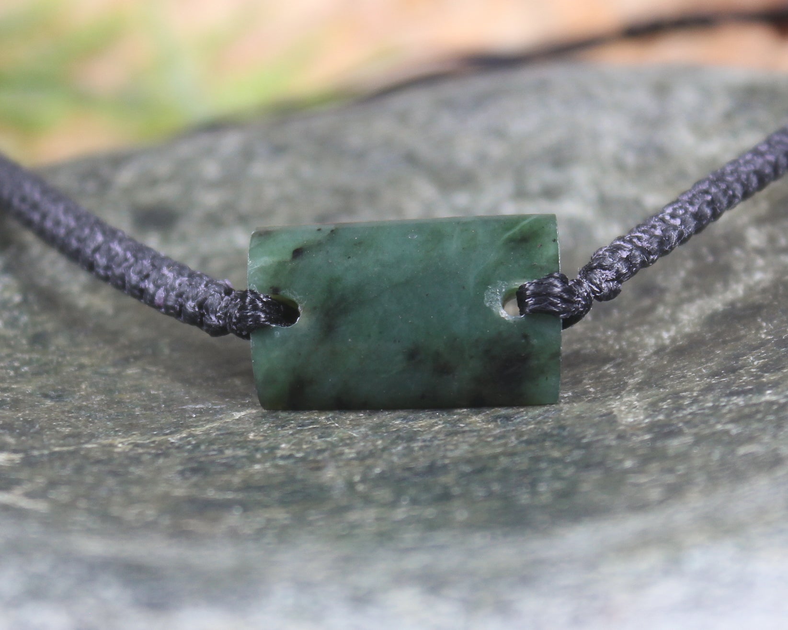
- Give me the longest visible dimension of the rectangular stone bead.
- Somewhere around 0.021m.
- Before I do anything, I need to know how wide the rectangular stone bead is.
- About 0.013m, judging by the image.
- For this image, determine the depth of the rectangular stone bead.
- The rectangular stone bead sits about 0.087m away.
